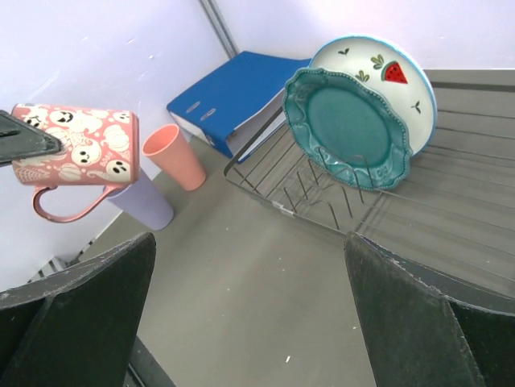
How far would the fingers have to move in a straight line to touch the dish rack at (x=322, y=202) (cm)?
39.4
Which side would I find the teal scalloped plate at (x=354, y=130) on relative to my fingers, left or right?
right
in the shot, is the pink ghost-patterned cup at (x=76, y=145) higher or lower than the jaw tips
higher
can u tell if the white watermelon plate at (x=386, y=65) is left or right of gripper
right
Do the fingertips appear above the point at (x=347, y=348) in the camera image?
yes
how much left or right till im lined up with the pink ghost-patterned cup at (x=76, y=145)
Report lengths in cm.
left: 18.0
